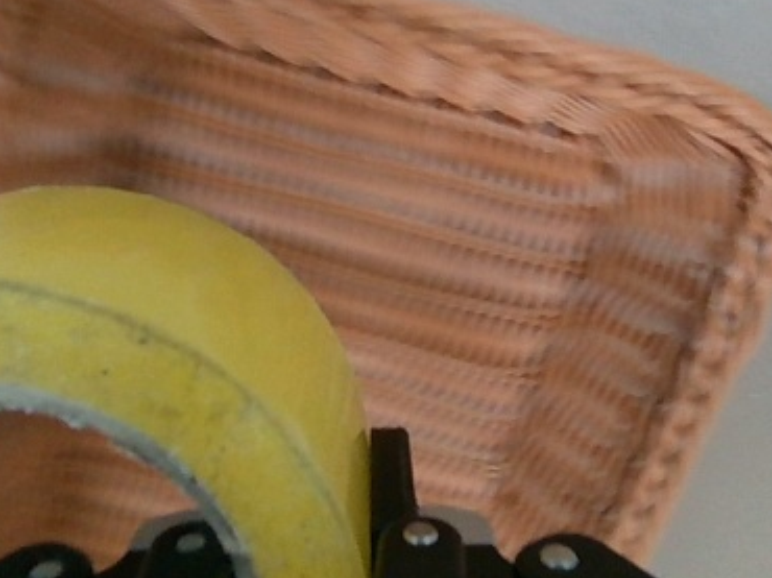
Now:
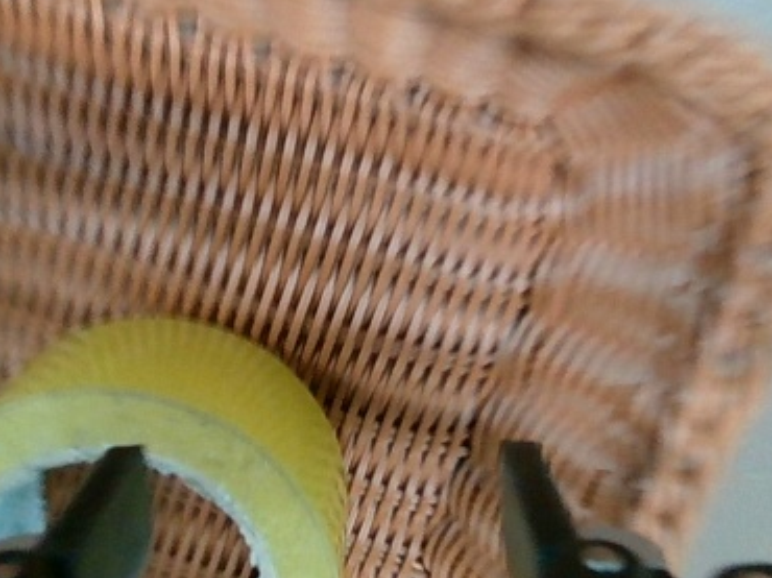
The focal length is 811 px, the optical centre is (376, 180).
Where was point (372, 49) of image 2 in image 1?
[460, 88]
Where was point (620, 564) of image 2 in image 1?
on the gripper
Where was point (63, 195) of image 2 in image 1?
[229, 202]
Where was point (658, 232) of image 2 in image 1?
[680, 224]
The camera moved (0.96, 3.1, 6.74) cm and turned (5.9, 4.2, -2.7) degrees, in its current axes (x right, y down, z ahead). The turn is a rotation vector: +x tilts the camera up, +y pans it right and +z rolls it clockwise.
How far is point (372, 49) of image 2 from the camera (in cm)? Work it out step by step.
Match in image 1: (460, 88)
Lens distortion: small
Corrected for the turn = (460, 88) rotated by (-5.9, -4.2, 2.7) degrees = (402, 175)
Parallax in y = 175 - 49 = 126 px
Pixels from centre = 175 - 180 = -5 px
Depth = (focal length × move down - pixels from centre × move ahead) / parallax = (811 × 3.1 - (-5) × 6.74) / 126 = (2514.1 - (-33.7)) / 126 = 2547.8 / 126 = 20.2 cm
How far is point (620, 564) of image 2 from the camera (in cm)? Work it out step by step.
Match in image 1: it moves with the camera, so can't triangulate
Depth ≈ 10.9 cm
